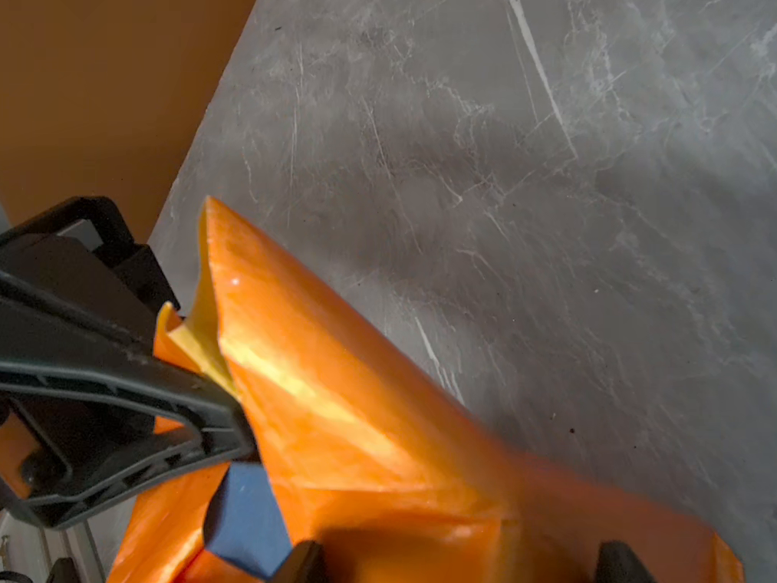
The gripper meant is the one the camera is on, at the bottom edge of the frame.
1. The orange paper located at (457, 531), left or right of the fingertips, and how much? Measure in centimeters.
0.1 centimetres left
2. please estimate depth for the orange paper
[a] 8.1 centimetres [b] 70.5 centimetres [c] 16.7 centimetres [d] 34.3 centimetres
a
